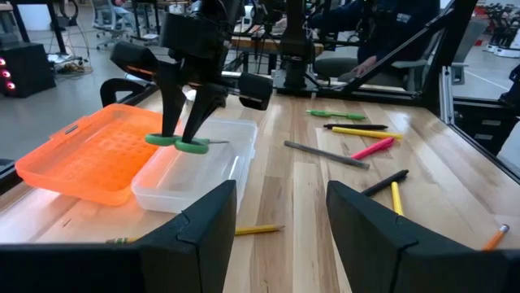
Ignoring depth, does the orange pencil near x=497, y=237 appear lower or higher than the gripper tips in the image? lower
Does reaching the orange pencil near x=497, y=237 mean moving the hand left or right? right
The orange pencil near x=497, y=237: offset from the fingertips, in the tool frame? right 0.269 m, down 0.148 m and forward 0.159 m
